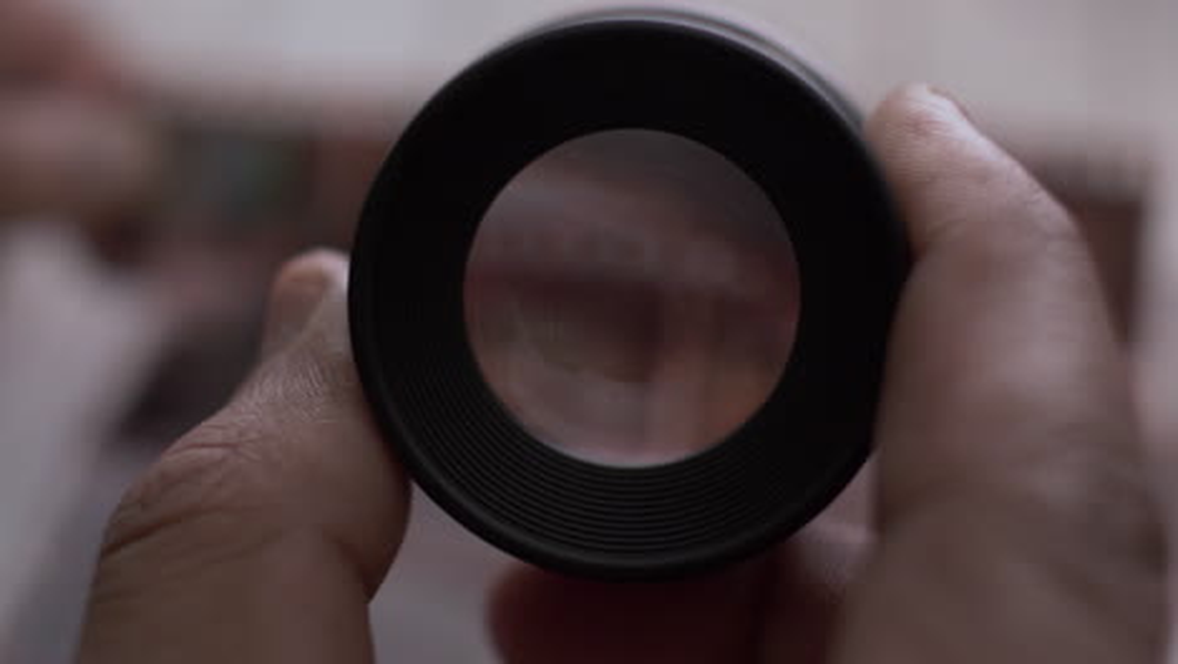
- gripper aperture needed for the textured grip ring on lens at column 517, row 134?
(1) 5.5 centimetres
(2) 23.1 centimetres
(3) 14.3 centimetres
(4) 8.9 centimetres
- (1)
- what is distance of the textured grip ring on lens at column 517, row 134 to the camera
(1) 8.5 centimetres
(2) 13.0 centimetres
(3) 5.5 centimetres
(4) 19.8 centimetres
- (4)
